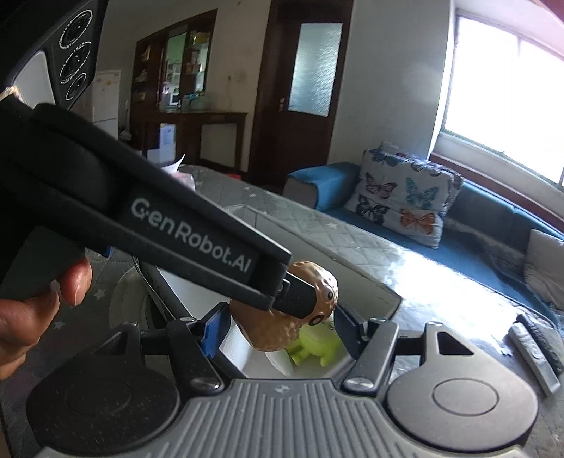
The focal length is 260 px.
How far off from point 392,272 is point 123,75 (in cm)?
498.4

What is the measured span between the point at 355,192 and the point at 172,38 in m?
3.84

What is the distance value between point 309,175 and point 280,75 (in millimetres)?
1597

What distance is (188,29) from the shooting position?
7.779ft

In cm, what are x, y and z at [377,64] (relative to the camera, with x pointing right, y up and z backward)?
(70.8, 133.1, -151.2)

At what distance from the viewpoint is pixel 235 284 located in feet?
0.23

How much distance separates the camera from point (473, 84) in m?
1.61

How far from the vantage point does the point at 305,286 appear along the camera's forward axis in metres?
0.12

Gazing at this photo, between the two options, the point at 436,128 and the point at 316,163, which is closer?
the point at 436,128

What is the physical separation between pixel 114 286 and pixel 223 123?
8.505ft

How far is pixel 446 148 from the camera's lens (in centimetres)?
187.2

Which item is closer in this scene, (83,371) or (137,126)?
(83,371)

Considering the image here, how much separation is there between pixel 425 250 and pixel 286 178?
83.1 cm

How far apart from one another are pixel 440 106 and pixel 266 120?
162.9 centimetres

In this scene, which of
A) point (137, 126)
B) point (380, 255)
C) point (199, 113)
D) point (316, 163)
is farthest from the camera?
point (137, 126)

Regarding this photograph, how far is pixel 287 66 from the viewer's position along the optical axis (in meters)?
2.16

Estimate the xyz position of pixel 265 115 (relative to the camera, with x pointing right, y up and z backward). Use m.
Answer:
(-0.157, 1.276, -2.367)

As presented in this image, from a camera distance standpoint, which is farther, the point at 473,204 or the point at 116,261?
the point at 473,204

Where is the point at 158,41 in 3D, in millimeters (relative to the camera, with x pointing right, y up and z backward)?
(-1990, 3257, -2909)

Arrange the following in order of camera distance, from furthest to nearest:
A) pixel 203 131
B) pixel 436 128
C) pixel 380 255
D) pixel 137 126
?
pixel 137 126 > pixel 203 131 > pixel 436 128 > pixel 380 255

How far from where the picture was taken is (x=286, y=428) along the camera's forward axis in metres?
0.04

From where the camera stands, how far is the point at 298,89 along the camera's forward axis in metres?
2.28

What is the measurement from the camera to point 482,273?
1100 millimetres
